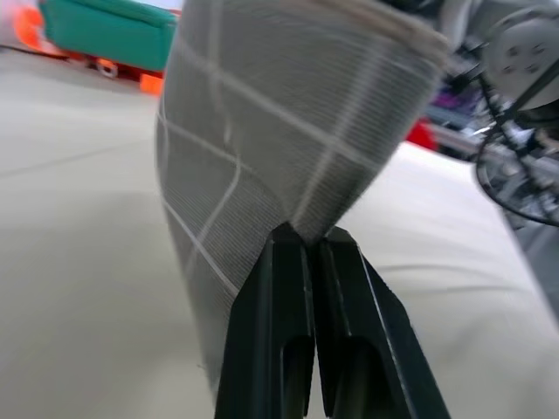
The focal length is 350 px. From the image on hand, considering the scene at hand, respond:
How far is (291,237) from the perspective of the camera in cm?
7.4

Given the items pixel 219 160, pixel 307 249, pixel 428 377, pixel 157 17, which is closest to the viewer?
pixel 428 377

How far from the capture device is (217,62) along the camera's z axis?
4.41 inches

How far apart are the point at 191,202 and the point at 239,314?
74 millimetres

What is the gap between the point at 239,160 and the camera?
10.8cm

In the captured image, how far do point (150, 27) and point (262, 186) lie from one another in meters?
0.552

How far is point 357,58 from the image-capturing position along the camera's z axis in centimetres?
7.0

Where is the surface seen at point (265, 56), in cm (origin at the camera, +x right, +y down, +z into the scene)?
(-0.3, -4.1, 9.1)

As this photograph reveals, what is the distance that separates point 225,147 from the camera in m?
0.115

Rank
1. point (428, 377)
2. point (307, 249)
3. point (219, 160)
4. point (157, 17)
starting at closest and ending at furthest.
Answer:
point (428, 377) → point (307, 249) → point (219, 160) → point (157, 17)

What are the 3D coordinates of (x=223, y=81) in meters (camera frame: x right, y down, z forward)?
(-0.018, -0.042, 0.112)

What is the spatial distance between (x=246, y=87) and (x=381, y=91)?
0.045 m

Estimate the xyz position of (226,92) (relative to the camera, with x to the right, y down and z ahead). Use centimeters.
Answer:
(-1.7, -3.8, 11.0)

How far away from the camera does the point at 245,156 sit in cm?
10.5

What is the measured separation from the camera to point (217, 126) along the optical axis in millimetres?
119

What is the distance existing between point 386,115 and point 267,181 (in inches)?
1.45

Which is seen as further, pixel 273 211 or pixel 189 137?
pixel 189 137

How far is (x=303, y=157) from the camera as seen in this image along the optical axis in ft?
0.270

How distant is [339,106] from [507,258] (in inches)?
17.51

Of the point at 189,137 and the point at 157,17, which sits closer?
the point at 189,137

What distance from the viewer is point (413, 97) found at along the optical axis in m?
0.070

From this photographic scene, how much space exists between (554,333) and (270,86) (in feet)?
1.188
